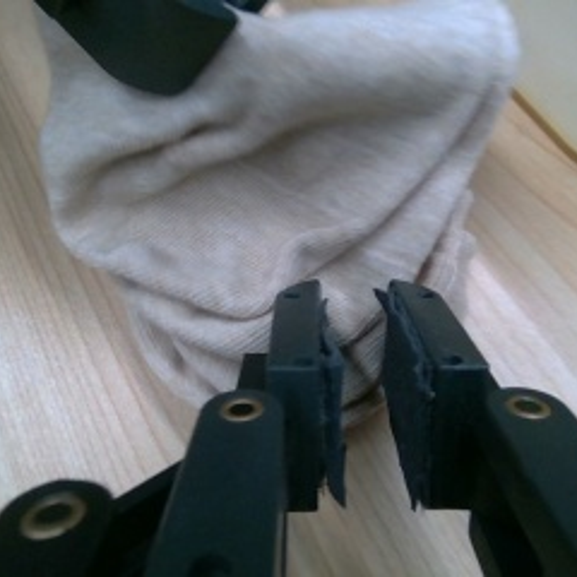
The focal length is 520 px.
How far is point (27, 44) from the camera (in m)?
0.155
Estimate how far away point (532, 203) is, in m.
0.139
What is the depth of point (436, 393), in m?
0.068
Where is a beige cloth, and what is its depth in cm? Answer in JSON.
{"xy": [258, 183], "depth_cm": 10.0}
